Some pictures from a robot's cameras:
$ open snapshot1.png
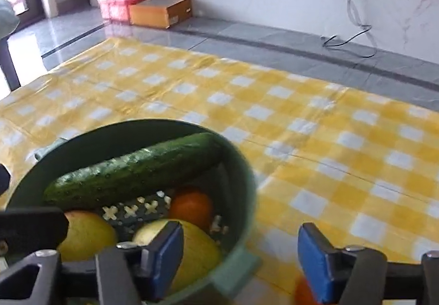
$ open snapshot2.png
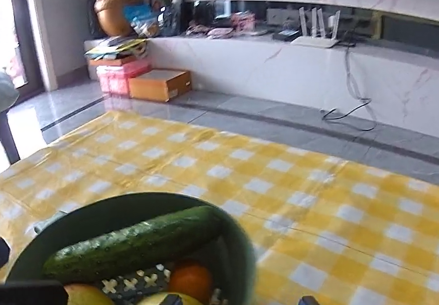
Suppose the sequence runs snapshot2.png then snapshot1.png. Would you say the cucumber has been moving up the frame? yes
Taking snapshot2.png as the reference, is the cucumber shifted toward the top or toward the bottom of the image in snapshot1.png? toward the top
